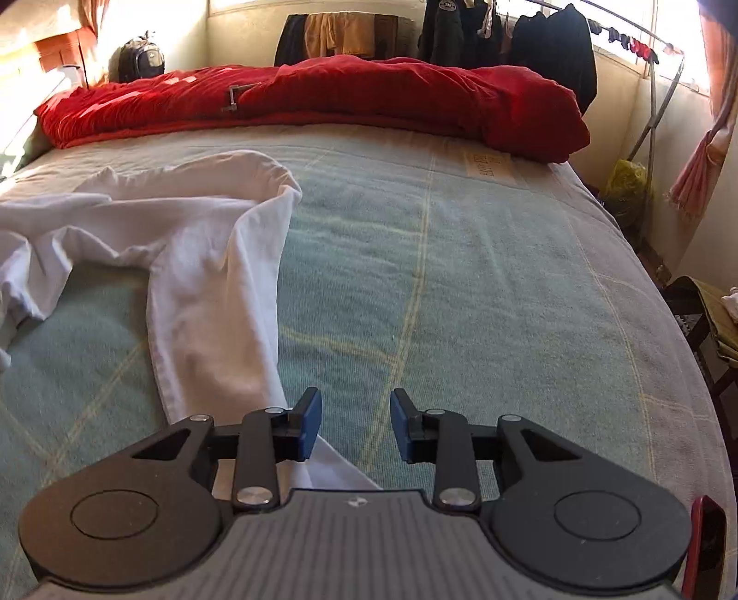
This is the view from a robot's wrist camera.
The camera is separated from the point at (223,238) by 9.2 in.
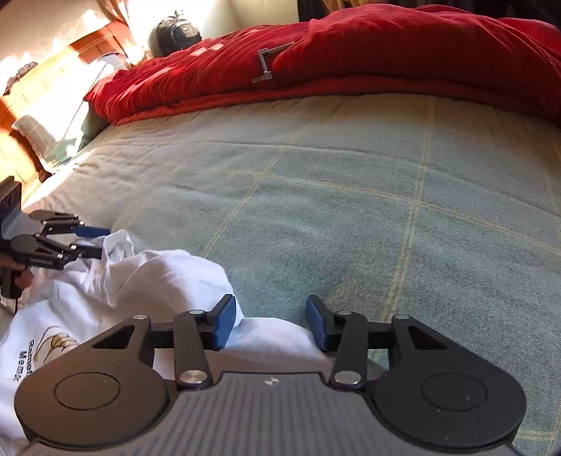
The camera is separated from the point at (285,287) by 7.1 in.
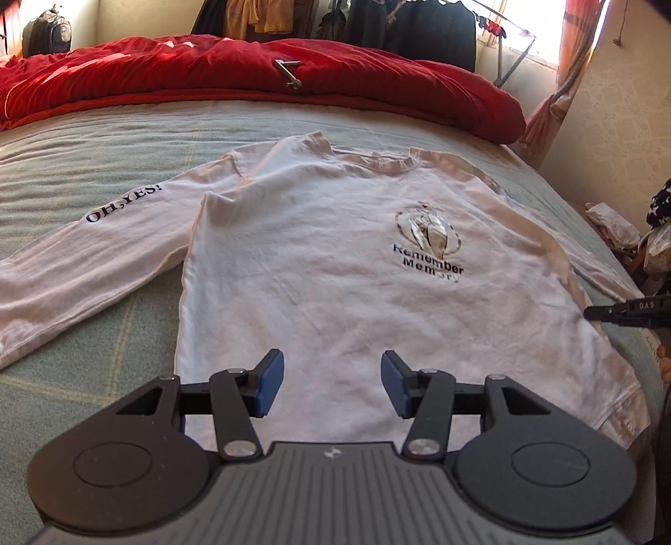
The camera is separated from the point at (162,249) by 9.0 in.
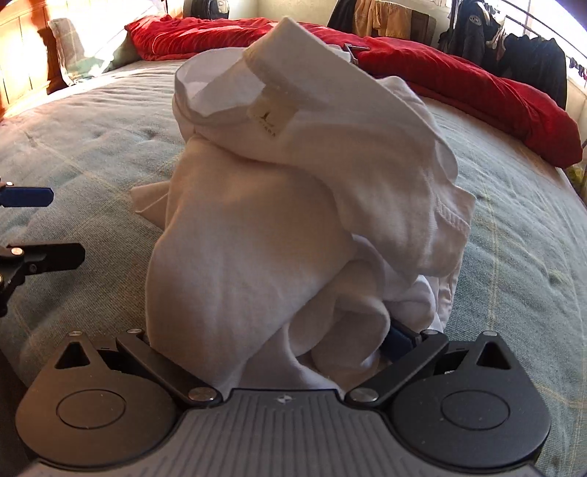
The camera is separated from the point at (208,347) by 2.8 in.
